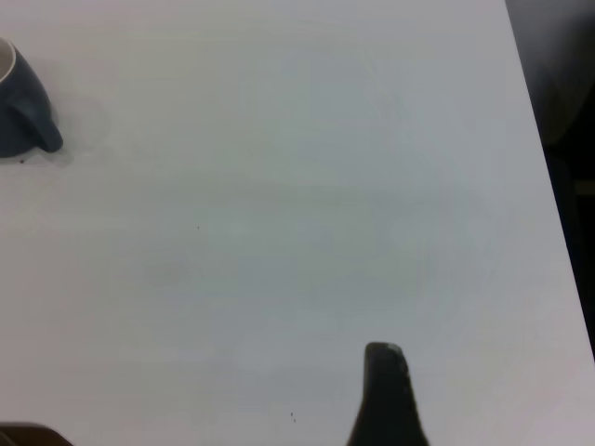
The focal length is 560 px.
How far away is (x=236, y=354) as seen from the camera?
46.4 cm

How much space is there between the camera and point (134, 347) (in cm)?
46.5

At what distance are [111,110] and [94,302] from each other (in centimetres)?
21.0

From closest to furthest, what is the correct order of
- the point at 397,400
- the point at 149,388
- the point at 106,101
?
the point at 397,400 → the point at 149,388 → the point at 106,101

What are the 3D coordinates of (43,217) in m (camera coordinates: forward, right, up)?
(0.521, -0.228, 0.009)

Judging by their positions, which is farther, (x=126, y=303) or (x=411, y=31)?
(x=411, y=31)

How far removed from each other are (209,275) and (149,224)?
0.08 metres

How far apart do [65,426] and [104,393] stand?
0.116 ft

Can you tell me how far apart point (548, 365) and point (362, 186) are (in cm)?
22.3

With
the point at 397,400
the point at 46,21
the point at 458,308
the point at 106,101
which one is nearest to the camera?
the point at 397,400

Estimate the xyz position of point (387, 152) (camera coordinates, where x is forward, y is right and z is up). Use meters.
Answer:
(0.566, 0.095, 0.075)

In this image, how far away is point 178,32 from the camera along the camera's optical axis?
25.16 inches

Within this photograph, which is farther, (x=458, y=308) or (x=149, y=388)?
(x=458, y=308)

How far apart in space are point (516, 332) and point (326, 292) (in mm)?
162

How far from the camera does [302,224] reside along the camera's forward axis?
0.52 metres

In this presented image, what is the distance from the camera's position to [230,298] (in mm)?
487

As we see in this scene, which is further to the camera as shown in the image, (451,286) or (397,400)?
(451,286)

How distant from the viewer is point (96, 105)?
58.5cm

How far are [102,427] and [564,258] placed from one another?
1.368 ft

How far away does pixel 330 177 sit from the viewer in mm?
550

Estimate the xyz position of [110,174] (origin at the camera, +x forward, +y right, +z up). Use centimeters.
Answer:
(54.6, -17.5, 5.2)

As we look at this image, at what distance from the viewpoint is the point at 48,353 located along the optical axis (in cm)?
46.1

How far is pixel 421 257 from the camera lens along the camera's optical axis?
20.11 inches
